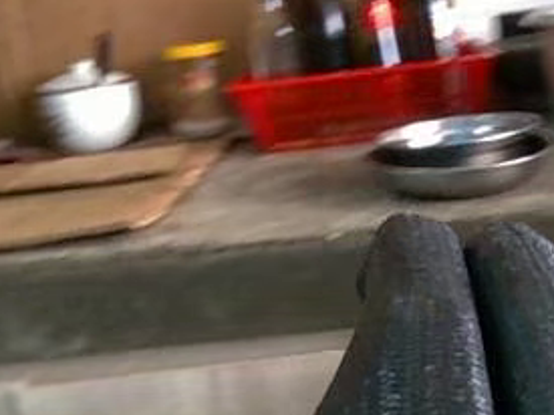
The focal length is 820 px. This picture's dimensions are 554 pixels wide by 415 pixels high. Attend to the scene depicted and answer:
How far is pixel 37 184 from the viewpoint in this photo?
0.878 metres

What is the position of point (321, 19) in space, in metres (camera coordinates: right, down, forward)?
(0.052, -0.217, 0.934)

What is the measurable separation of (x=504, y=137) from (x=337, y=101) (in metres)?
0.312

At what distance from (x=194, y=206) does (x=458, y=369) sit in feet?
2.252

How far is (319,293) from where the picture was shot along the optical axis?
608mm

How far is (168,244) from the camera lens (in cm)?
63.3

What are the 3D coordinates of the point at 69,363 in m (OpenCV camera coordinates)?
(-0.156, 0.118, 0.653)

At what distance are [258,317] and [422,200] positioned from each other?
6.11 inches

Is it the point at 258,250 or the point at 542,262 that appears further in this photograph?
the point at 258,250

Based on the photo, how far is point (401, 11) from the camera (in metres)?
0.916

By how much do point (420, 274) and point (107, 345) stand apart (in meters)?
0.590

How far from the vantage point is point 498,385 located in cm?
6.9

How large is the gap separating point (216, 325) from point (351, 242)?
121mm

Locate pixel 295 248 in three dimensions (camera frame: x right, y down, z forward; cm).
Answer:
(1.4, 3.0, 60.1)

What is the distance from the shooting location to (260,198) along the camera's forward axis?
28.97 inches

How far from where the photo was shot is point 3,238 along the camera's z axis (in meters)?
0.705

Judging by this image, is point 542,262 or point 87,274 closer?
point 542,262

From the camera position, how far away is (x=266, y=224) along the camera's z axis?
649 mm

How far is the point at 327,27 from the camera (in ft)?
3.058

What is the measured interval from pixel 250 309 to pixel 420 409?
56.1 cm
